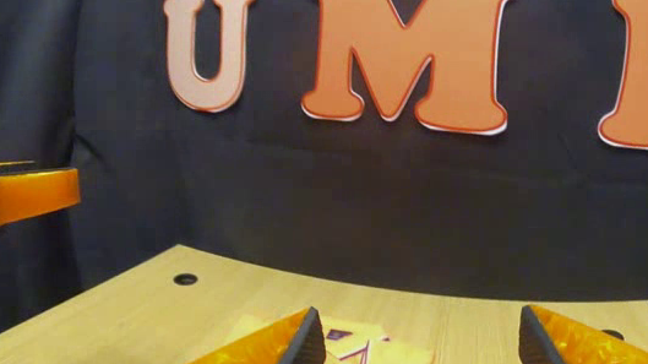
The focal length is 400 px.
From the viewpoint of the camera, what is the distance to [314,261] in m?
0.801

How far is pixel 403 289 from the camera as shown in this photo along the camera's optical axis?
745mm

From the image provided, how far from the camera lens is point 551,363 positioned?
94mm

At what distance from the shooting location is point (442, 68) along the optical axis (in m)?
0.566

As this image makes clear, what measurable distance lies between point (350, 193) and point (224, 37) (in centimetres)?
42.2

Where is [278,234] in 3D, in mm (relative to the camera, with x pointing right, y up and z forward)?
(-97, -124, 814)

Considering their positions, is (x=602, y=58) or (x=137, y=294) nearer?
(x=602, y=58)

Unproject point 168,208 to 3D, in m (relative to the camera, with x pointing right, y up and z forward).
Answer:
(-0.388, -0.080, 0.919)

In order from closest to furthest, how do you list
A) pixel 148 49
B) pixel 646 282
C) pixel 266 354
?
pixel 266 354
pixel 646 282
pixel 148 49

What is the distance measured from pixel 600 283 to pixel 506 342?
24.8 cm

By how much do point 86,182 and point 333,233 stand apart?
634 millimetres

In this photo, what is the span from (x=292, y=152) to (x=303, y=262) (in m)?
0.266

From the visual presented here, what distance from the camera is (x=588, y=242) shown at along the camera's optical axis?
1.858 ft

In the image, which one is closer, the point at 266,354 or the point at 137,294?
the point at 266,354

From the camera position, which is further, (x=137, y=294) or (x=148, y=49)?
(x=148, y=49)

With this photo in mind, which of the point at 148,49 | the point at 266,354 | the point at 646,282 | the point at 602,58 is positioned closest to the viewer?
the point at 266,354

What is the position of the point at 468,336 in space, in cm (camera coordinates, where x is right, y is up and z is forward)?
(21.6, -28.7, 55.7)

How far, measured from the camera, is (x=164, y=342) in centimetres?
53.3

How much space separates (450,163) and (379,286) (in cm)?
32.5

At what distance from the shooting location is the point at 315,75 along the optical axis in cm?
66.1

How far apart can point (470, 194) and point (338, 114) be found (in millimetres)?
273

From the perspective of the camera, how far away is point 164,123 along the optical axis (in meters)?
0.857

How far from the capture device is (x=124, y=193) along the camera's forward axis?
886mm
